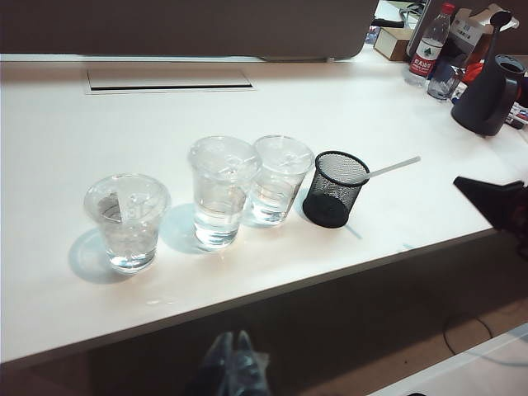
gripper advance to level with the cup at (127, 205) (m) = 0.330
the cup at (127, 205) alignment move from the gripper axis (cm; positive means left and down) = +16.9, +15.0
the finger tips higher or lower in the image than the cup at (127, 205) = lower
